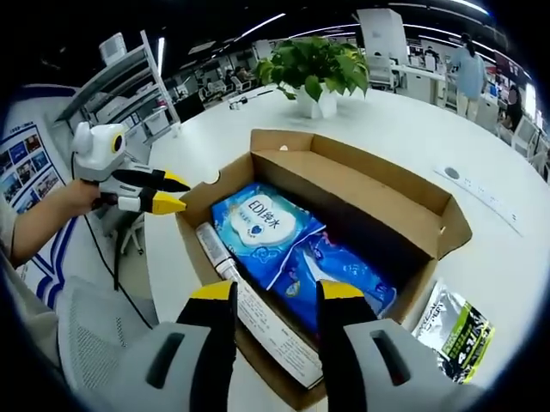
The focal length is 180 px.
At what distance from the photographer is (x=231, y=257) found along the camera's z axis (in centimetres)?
22.4

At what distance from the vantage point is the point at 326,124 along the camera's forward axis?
500 millimetres

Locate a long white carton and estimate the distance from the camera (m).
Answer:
[277,334], 0.118 m

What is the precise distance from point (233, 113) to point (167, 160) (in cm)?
44.4

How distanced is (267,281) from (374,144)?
38.7 cm

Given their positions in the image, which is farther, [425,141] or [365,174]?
[425,141]

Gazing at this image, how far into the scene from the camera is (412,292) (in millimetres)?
96

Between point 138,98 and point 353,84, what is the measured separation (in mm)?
1982

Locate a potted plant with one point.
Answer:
(316,67)

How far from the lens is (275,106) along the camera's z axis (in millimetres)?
775

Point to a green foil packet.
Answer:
(455, 330)

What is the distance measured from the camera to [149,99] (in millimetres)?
1789

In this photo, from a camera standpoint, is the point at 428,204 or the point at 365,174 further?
the point at 365,174

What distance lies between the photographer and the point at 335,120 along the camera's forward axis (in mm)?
513

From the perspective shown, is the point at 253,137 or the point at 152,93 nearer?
the point at 253,137

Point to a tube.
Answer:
[212, 247]

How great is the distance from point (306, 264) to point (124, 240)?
6.831 ft

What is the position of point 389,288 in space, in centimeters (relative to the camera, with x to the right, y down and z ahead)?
(10.9, 8.3, 13.4)

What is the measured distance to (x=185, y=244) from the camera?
0.591ft

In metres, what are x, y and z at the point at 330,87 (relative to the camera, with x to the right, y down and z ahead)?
(0.148, -0.313, 0.405)

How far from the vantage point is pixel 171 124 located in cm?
174.7
